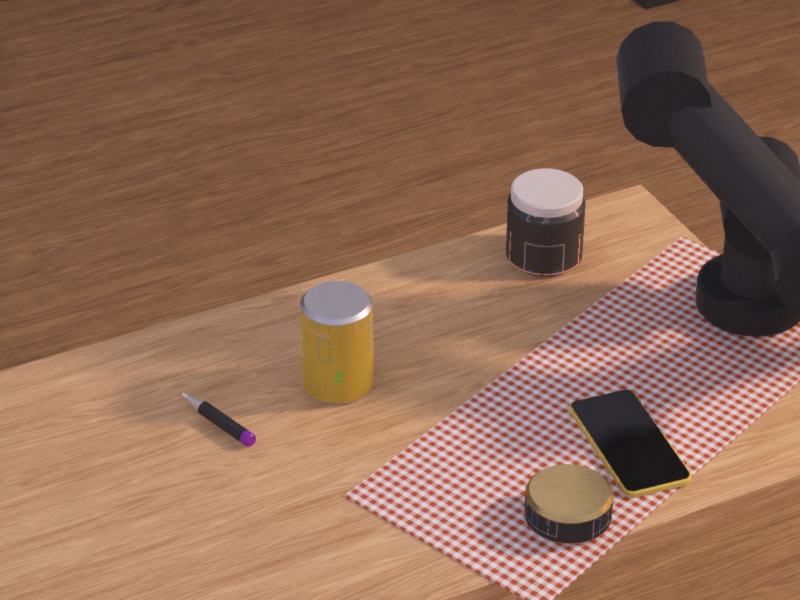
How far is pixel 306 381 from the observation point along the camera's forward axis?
2.371 metres

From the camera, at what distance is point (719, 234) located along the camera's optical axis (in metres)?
4.198

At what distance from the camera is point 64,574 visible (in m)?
2.167

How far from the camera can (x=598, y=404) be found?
2355 mm

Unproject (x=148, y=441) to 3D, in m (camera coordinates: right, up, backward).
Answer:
(-0.255, -0.143, -2.323)

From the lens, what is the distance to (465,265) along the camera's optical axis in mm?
2568

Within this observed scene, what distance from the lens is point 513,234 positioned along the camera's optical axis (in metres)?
2.534

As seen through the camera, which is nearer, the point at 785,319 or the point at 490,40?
the point at 785,319

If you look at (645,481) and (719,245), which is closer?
(645,481)

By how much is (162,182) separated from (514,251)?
1.888 m

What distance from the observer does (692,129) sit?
90.40 inches

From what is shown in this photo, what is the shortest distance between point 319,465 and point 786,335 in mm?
539

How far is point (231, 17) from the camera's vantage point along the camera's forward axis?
4839 millimetres

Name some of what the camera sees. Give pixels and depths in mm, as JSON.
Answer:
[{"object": "jar", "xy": [545, 222], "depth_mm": 2502}, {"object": "marker", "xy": [222, 421], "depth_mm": 2328}]

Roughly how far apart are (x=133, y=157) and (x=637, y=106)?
2237 millimetres

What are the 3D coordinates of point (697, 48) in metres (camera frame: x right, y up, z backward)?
(0.304, 0.257, -2.341)

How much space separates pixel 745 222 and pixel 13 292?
2037 mm

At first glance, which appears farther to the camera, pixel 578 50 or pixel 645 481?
pixel 578 50
